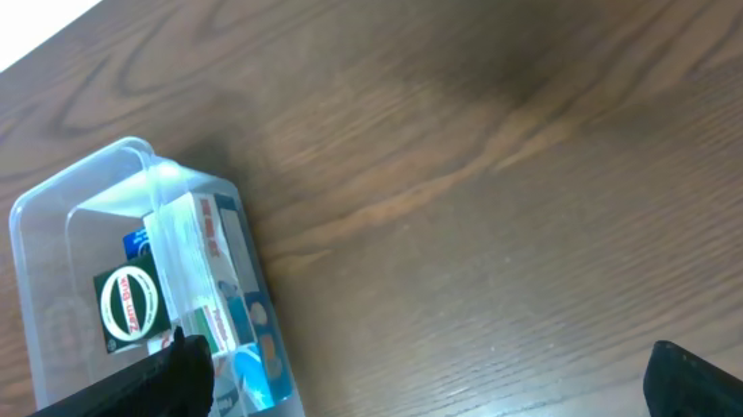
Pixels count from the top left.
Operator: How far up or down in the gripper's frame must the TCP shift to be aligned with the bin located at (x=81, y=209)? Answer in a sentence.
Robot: Move the gripper 6.7 cm down.
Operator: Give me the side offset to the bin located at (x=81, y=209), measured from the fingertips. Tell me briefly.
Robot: 27.2 cm to the left, approximately.
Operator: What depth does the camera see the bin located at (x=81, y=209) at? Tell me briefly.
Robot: About 33.9 cm from the camera.
